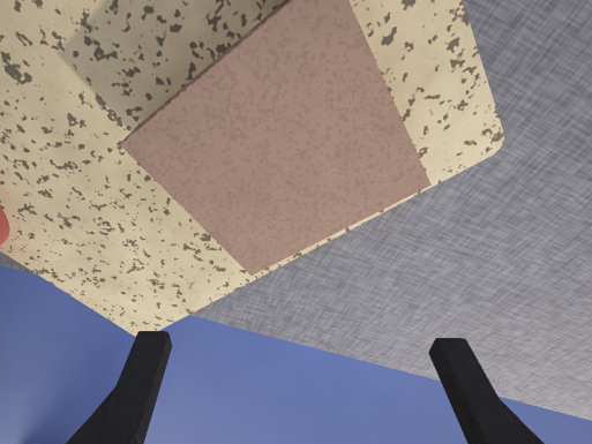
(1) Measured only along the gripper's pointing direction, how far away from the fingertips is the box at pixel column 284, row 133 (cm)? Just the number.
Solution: 14.6
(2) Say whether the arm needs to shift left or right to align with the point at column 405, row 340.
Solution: right
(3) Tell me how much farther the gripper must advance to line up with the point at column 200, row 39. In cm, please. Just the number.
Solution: 18.6
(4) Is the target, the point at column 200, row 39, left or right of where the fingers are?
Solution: left
